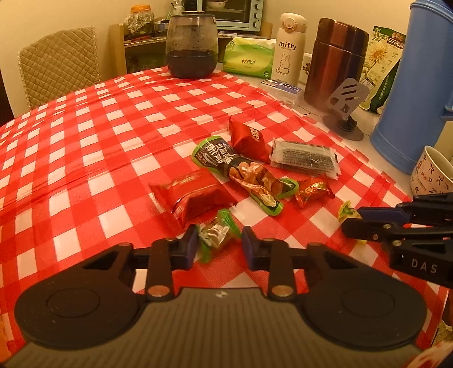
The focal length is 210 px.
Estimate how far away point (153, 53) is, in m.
1.135
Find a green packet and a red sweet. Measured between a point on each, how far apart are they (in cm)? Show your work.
Green packet: at (213, 153), depth ≈ 22.7 cm
Red sweet: at (247, 141), depth ≈ 23.0 cm
Difference in the image plane ≈ 4.1 cm
Depth difference = 23.0 − 22.7 = 0.3 cm
Distance = √(difference in the image plane² + depth difference²) = √(4.1² + 0.3²) = 4.1 cm
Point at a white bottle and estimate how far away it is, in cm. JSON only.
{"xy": [290, 44], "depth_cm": 37.1}
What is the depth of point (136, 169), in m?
0.223
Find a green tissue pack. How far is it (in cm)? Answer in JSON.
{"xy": [249, 56], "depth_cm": 48.7}
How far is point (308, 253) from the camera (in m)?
0.089
